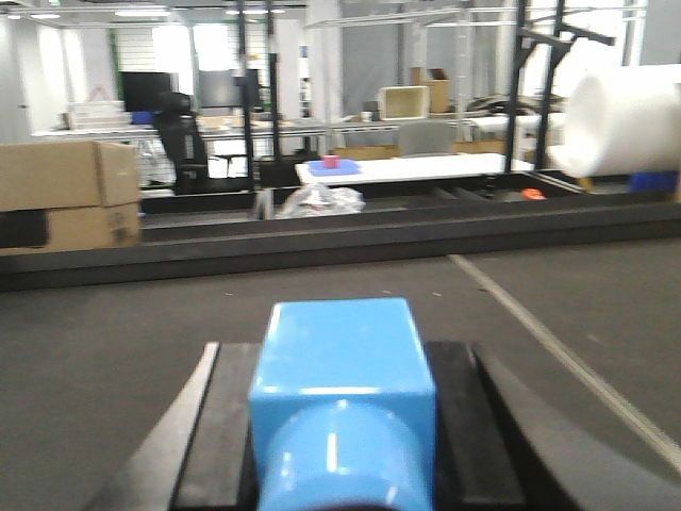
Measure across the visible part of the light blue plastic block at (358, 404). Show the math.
Actual size ≈ 2.8 cm
Opposite edges: (250, 404), (435, 404)
Size in the image = 435 − 250 = 185 px
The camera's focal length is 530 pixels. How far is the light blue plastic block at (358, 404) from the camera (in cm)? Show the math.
Depth = focal length × actual size / size in the image = 530 × 2.8 / 185 = 8.0 cm
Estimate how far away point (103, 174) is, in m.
1.017
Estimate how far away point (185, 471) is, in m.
0.081
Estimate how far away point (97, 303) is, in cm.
98.0
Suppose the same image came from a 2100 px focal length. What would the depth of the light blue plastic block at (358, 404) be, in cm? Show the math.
Depth = focal length × actual size / size in the image = 2100 × 2.8 / 185 = 31.8 cm
